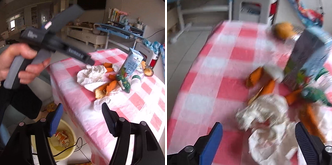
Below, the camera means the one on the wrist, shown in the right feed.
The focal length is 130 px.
(1) The green wrapper at column 314, row 95 — depth (centimeters)? No need to be exact. Format: JSON
Solution: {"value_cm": 19}
(2) How much farther than the spot at pixel column 274, row 117 is the pink-and-white checked tablecloth at column 218, row 73 from the camera (centimeters)? No need to be exact. Format: JSON
Solution: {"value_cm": 9}
(3) i need the depth for the milk carton at column 310, row 57
(Unit: centimeters) No need to be exact. Format: JSON
Solution: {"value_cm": 18}
(4) What distance is there between the green wrapper at column 314, row 95 and the milk carton at column 310, row 57 (centimeters)? No need to be exact. Format: JSON
Solution: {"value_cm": 6}
(5) If I'm looking through this camera, how far away is the crumpled white paper wad at column 269, row 120 (centimeters)? No need to be exact. Format: JSON
Solution: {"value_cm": 17}
(6) Along the viewing direction, how far away is the spot at pixel column 228, row 131 (centimeters)? No need to be exact. Format: JSON
Solution: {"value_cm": 18}
